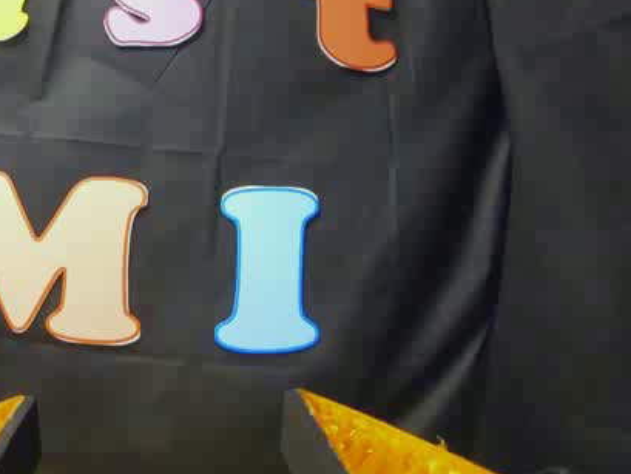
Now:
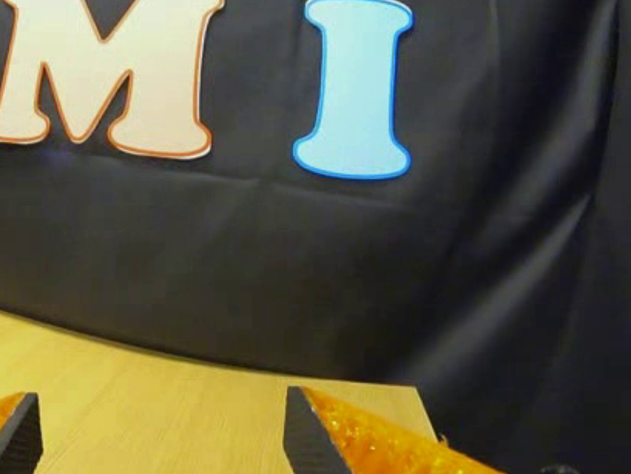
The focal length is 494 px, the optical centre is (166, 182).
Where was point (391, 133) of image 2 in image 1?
[301, 311]
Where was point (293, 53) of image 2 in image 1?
[212, 244]
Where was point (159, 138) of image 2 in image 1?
[93, 328]
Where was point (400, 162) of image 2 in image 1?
[310, 335]
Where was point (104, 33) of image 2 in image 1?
[37, 230]
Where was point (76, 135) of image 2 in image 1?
[16, 325]
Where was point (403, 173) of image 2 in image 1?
[313, 343]
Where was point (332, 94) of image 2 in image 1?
[247, 281]
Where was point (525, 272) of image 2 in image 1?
[432, 404]
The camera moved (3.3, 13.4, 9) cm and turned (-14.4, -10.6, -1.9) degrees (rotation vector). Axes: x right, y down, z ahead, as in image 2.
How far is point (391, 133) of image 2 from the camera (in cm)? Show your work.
In image 1: (301, 311)
Lens distortion: too large to triangulate
Depth by eye ~ 66.0 cm
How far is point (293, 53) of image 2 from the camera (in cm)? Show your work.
In image 1: (212, 244)
Lens distortion: too large to triangulate
Depth by eye ~ 68.4 cm
